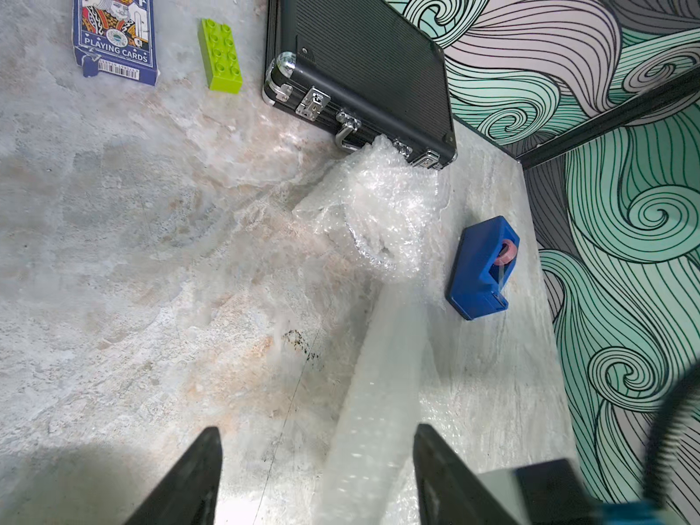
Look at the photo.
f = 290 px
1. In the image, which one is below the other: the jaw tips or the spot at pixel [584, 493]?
The spot at pixel [584, 493] appears below the jaw tips in the image.
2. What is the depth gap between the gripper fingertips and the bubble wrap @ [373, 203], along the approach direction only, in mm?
236 mm along the approach axis.
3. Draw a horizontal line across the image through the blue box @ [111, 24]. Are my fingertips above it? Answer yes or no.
No.
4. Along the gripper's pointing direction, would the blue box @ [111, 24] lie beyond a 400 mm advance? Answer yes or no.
no
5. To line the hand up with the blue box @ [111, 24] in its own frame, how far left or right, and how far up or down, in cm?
Aligning the claw with the blue box @ [111, 24] in gripper coordinates takes 18.3 cm left and 15.0 cm up.
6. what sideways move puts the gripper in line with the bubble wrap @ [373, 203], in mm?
It comes to 59 mm right.
